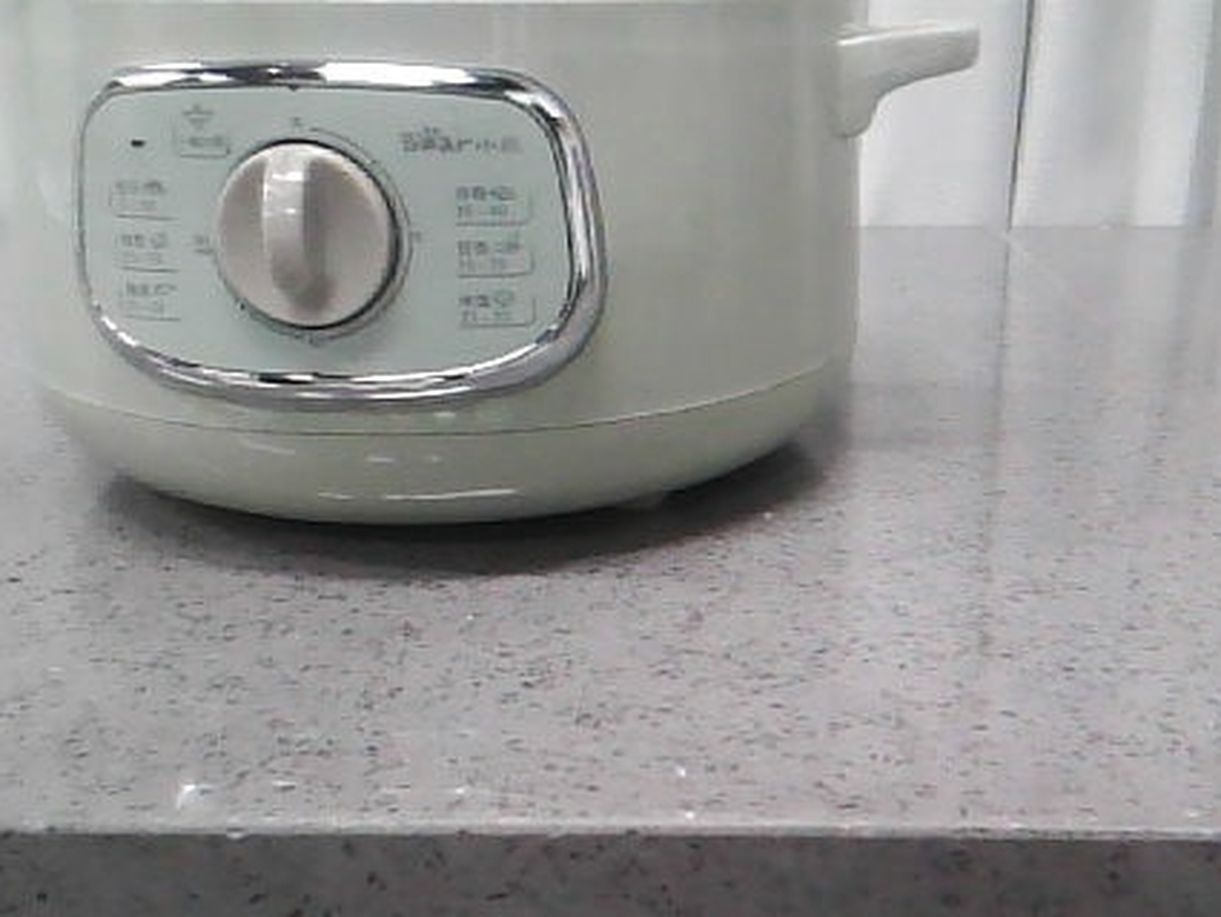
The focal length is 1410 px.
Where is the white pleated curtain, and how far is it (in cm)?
(1116, 78), 81.1 cm
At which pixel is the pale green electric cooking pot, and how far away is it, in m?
(293, 259), 0.296 m
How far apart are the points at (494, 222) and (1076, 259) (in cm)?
60.3
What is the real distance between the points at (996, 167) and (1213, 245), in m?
0.149
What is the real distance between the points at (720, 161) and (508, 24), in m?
0.060
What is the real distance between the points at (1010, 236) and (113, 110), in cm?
61.7
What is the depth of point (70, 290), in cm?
34.9
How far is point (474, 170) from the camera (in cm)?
30.7
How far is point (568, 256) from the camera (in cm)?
31.7
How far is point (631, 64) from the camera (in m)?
0.318
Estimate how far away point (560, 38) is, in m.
0.310
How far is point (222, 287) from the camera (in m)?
0.316
